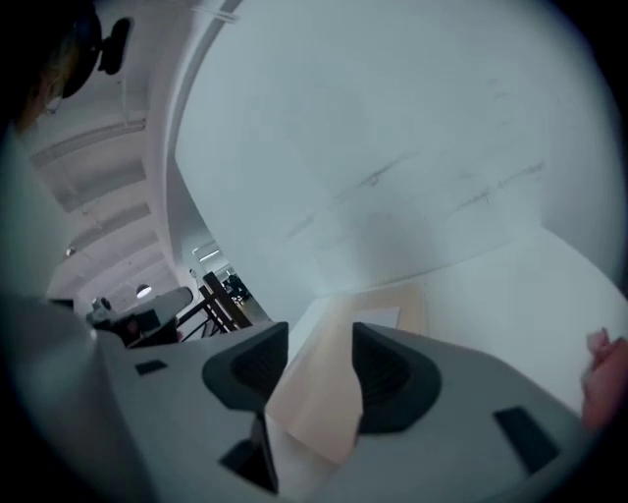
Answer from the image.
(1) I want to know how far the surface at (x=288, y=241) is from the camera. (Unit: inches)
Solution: The surface at (x=288, y=241) sits about 21.8 inches away.
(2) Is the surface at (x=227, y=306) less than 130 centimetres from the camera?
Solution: No
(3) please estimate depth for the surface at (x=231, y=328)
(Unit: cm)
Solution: Around 284.0 centimetres.
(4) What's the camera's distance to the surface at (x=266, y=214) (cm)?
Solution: That's 55.5 centimetres.
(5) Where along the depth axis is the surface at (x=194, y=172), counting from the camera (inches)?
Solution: Depth: 28.2 inches.
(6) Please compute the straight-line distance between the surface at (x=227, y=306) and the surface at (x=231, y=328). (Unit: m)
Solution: approx 1.579 metres
